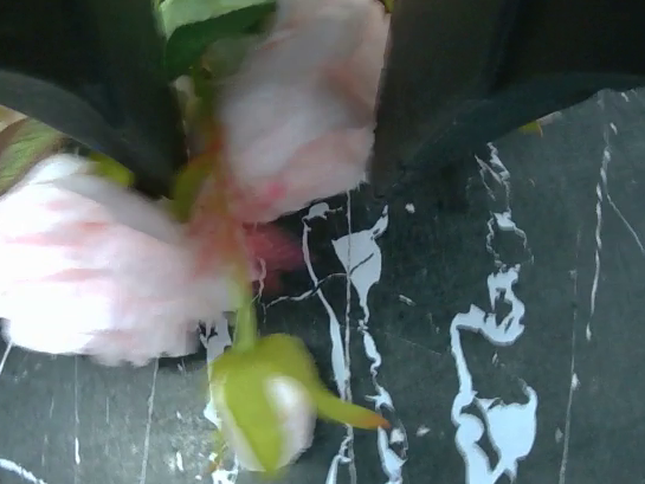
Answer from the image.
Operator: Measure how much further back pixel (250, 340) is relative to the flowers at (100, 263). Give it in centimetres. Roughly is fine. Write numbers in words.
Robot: two centimetres
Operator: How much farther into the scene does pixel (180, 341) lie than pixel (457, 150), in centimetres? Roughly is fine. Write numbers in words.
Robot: two centimetres
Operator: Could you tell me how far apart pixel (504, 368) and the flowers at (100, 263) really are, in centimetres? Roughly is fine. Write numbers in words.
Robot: eleven centimetres
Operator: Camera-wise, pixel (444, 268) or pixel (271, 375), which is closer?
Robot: pixel (271, 375)
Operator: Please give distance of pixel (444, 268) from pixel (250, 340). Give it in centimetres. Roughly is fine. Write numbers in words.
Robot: six centimetres
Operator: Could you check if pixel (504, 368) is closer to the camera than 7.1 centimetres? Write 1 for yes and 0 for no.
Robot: 0
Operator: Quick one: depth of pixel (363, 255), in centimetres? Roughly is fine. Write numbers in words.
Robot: sixteen centimetres
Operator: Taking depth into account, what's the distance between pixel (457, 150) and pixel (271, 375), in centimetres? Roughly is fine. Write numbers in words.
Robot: seven centimetres
